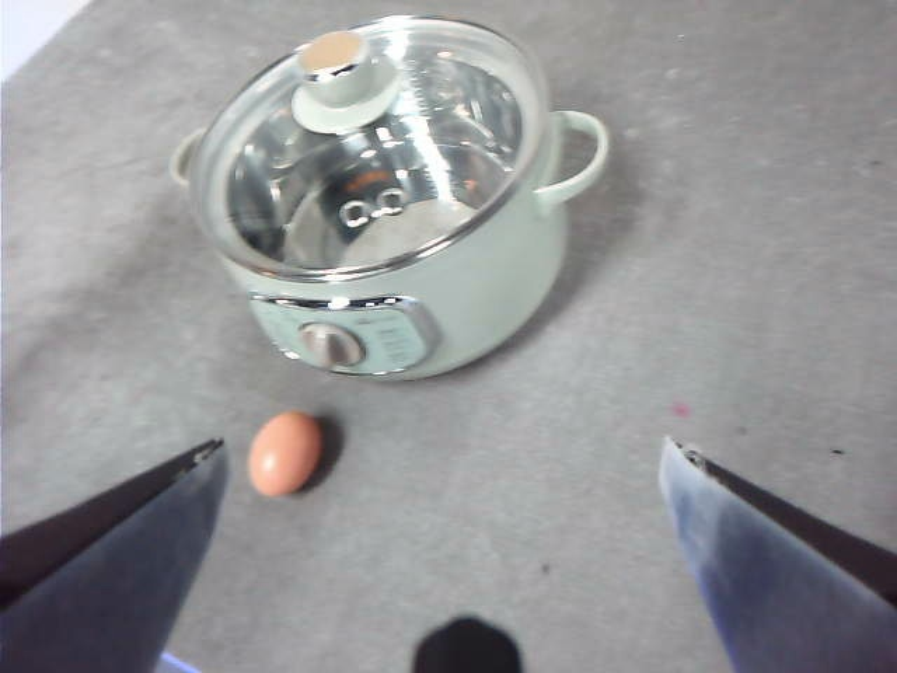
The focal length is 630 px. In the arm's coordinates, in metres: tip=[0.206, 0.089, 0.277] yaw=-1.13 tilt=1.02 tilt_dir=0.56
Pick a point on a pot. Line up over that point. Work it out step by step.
Pot: pixel (463, 288)
Spot straight below the gripper: (546, 668)
Gap right in the picture ≈ -0.028 m
Gap up in the picture ≈ 0.185 m
Picture right, in the arm's axes = (cos(yaw), sin(yaw)) = (cos(-1.13), sin(-1.13)) = (0.427, -0.904)
Picture up, in the arm's axes = (-sin(yaw), cos(yaw)) = (0.904, 0.427)
Move = gap right · picture right + gap up · picture up = -0.028 · (0.427, -0.904) + 0.185 · (0.904, 0.427) = (0.155, 0.104) m
New position = tip + move = (0.206, 0.089) + (0.155, 0.104) = (0.361, 0.193) m
Length of the move = √(0.155² + 0.104²) = 0.187 m
Lined up already (within 0.02 m)? 0.187 ≥ 0.02, so no
